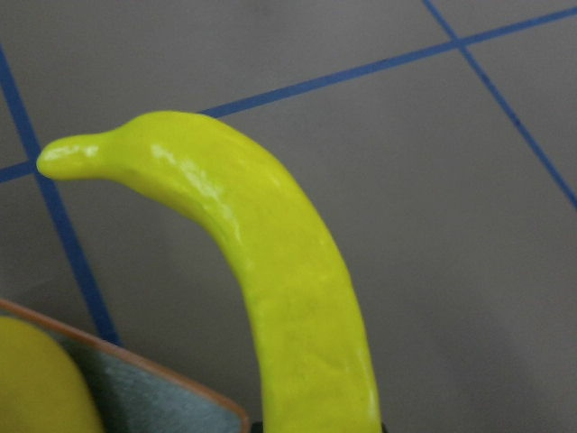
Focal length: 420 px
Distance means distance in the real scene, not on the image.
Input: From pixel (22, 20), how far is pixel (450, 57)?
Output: Taking depth into account, pixel (22, 20) and pixel (450, 57) are 0.350 meters apart.
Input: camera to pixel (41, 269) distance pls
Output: Measured from the camera, pixel (41, 269) is 0.260 meters away.
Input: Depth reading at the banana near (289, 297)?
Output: The estimated depth of the banana near (289, 297) from the camera is 0.099 meters.
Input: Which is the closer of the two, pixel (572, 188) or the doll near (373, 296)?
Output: I can't find the doll in this picture.
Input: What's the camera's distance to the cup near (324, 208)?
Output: This photo doesn't show any cup.
